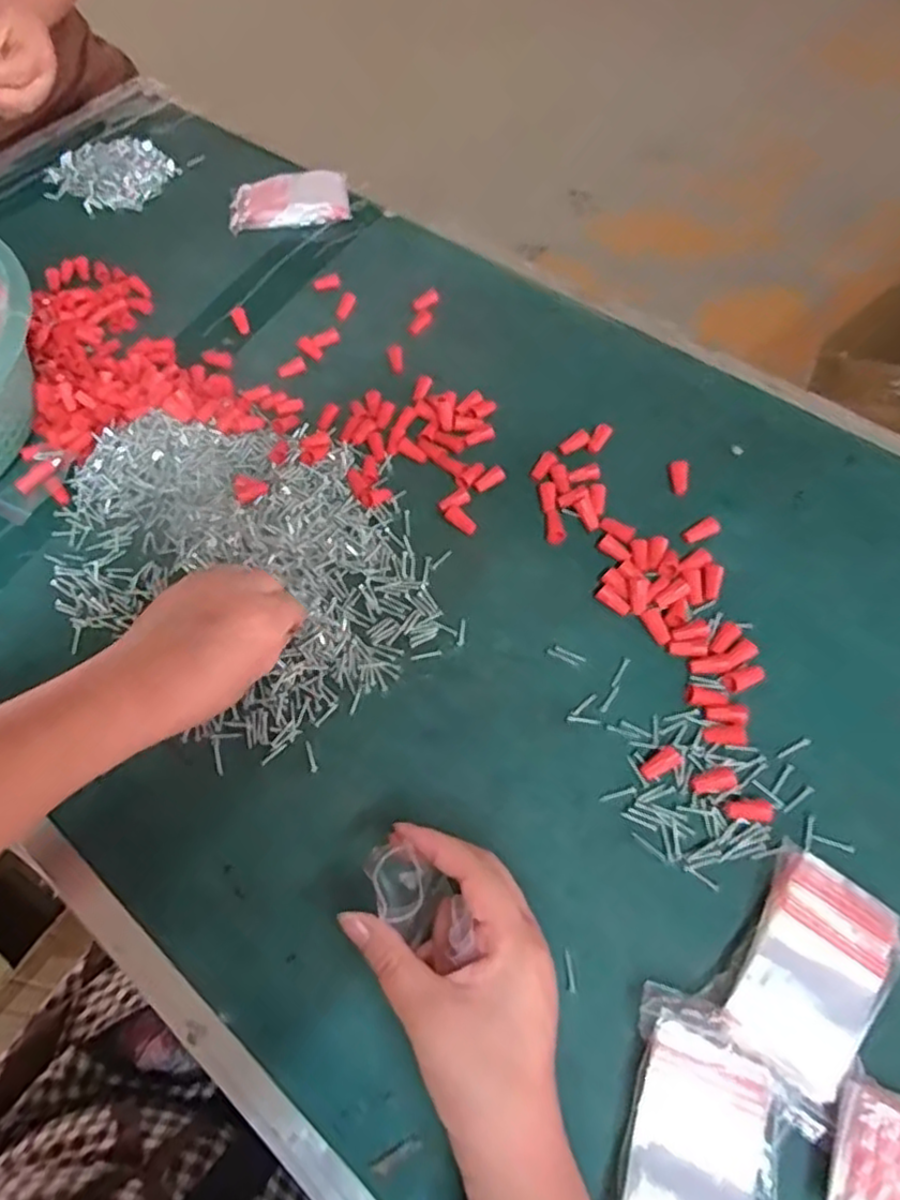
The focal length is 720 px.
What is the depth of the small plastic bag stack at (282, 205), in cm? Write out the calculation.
Edges: (230, 208), (348, 194)
Physical size ≈ 11.6 cm
Size in pixels = √((348 − 230)² + (208 − 194)²) = 119 px
Depth = focal length × physical size / size in pixels = 720 × 11.6 / 119 = 70.2 cm
